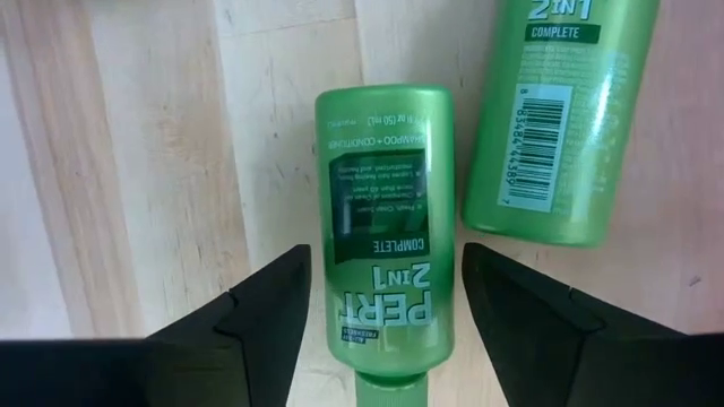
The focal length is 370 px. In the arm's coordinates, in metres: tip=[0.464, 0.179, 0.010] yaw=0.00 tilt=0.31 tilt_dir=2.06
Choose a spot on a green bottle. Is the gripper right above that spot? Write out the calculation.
Green bottle: at (571, 44)
Spot straight below the gripper: (395, 265)
Gap right in the picture ≈ 0.042 m
Gap up in the picture ≈ 0.058 m
Picture right, in the arm's axes = (cos(yaw), sin(yaw)) = (cos(0.00), sin(0.00)) = (1.000, 0.000)
Picture up, in the arm's axes = (-sin(yaw), cos(yaw)) = (0.000, 1.000)
Move = gap right × picture right + gap up × picture up = 0.042 × (1.000, 0.000) + 0.058 × (0.000, 1.000) = (0.042, 0.058) m
Goal = tip + move = (0.464, 0.179) + (0.042, 0.058) = (0.506, 0.237) m
Distance to move = √(0.042² + 0.058²) = 0.072 m
Lined up (within 0.02 m)? 0.072 ≥ 0.02, so no
